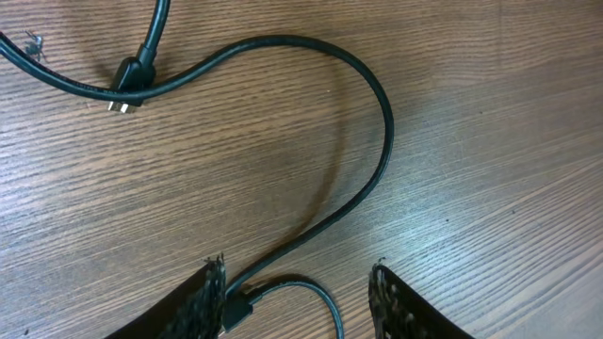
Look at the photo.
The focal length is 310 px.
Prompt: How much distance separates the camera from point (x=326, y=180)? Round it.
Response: 20 centimetres.

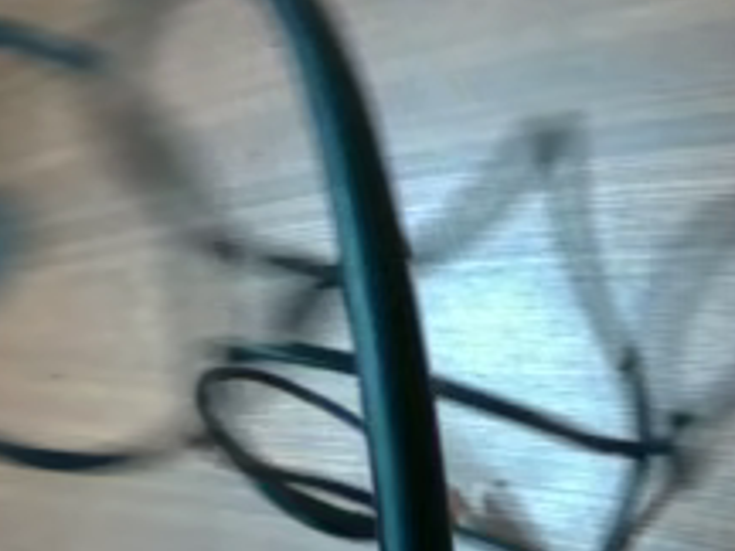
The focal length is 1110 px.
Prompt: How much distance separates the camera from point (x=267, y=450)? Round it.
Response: 55 centimetres.

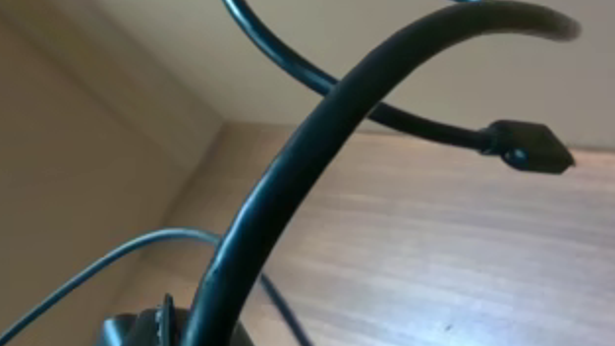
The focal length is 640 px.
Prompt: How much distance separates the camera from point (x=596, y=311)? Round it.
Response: 59 centimetres.

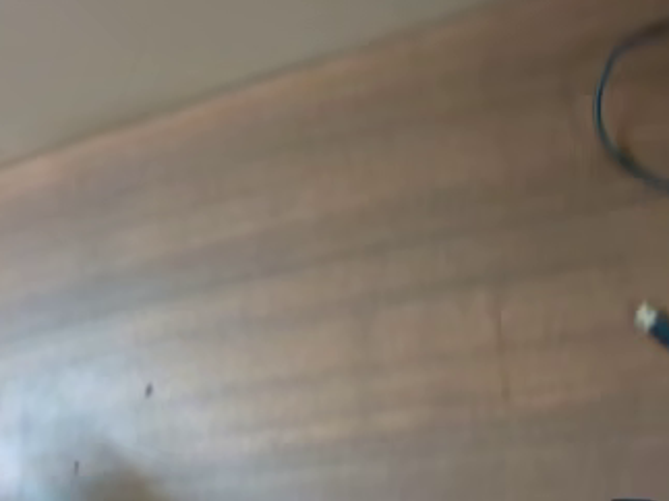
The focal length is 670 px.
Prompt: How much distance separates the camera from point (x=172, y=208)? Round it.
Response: 67 centimetres.

